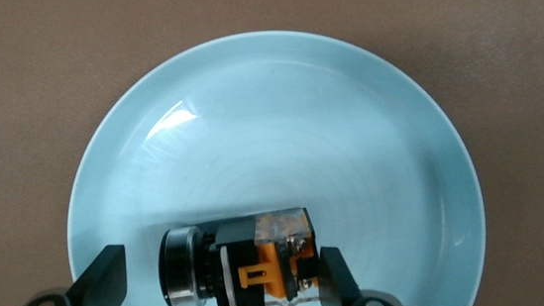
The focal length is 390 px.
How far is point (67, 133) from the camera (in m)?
0.188
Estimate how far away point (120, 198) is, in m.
0.182
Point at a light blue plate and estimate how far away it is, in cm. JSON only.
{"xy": [259, 122], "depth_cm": 18.1}
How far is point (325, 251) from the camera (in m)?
0.147
